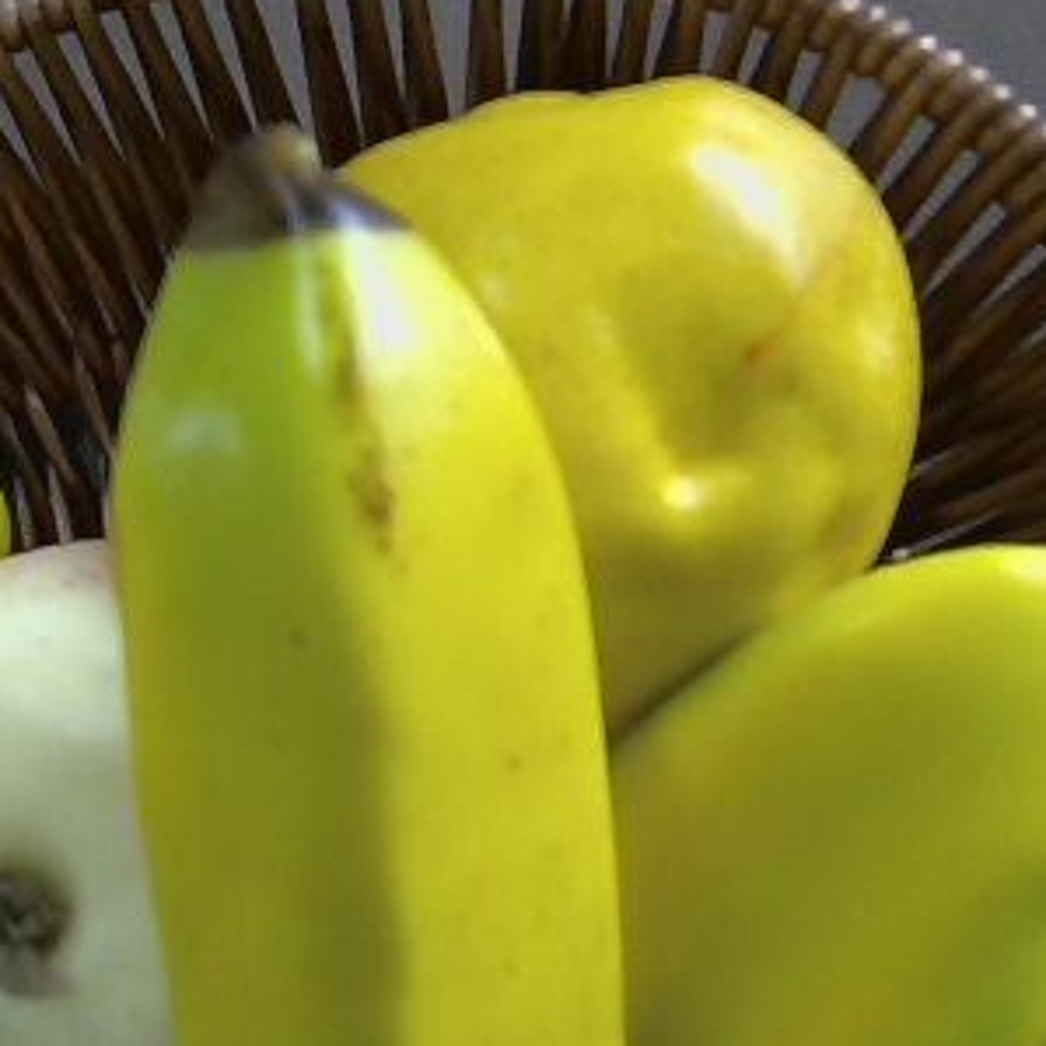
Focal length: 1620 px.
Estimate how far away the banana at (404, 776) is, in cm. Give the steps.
Physical size ≈ 3.4 cm
Edges: (142, 799), (602, 759)
Size in the image = √((602 - 142)² + (799 - 759)²) = 462 px
Depth = focal length × physical size / size in the image = 1620 × 3.4 / 462 = 11.9 cm
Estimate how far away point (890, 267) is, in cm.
15.5
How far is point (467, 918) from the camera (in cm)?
11.4
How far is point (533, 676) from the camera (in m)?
0.116
